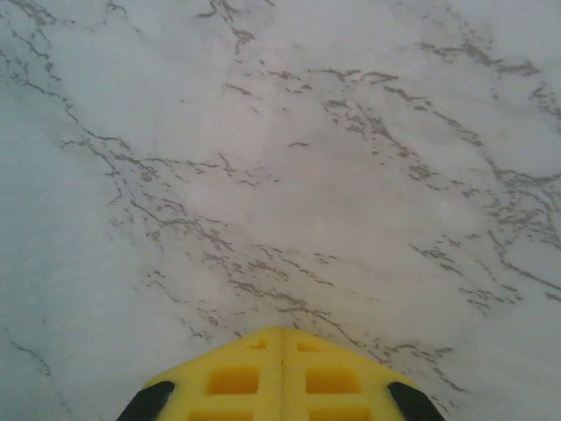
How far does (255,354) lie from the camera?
0.245 ft

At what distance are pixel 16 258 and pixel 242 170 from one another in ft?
0.283

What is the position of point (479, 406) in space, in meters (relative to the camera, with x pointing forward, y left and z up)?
(0.084, -0.049, -0.047)

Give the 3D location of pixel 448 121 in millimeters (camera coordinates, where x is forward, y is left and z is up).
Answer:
(77, -38, 21)

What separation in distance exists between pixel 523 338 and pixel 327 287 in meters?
0.046

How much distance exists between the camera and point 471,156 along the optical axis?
77 mm

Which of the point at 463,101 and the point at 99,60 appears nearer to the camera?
the point at 463,101

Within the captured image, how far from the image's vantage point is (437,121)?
7.8 cm

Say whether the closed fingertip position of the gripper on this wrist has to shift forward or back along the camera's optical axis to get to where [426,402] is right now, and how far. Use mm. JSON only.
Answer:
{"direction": "back", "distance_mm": 35}

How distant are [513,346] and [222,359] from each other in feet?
0.221

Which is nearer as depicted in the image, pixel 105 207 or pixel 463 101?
pixel 463 101

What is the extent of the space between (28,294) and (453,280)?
0.131m

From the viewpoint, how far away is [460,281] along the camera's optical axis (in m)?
0.081

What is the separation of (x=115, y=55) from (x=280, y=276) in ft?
0.251

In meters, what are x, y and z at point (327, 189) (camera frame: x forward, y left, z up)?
(0.086, -0.012, 0.006)

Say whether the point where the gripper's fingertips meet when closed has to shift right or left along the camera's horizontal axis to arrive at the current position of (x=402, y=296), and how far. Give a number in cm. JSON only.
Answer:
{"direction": "right", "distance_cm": 3.0}

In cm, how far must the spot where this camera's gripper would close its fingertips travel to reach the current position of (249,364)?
2.3

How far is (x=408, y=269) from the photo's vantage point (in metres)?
0.084

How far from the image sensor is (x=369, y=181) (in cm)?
8.3

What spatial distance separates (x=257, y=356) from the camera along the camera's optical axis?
0.244ft

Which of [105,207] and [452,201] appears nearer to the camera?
[452,201]

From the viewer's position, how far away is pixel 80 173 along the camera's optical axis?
0.104 meters

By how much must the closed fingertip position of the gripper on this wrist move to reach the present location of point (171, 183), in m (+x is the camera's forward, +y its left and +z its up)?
(0.003, 0.031, 0.044)

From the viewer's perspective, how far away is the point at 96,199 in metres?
0.104
